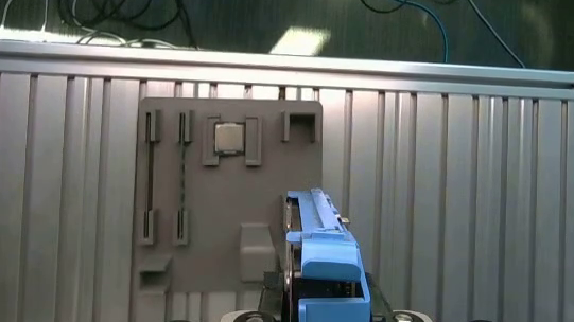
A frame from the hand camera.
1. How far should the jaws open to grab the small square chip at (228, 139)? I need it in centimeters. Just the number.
3.2
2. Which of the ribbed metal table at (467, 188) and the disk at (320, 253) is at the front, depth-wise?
disk
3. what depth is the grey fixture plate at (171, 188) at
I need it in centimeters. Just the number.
46.8
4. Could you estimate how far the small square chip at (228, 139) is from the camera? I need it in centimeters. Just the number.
46.9
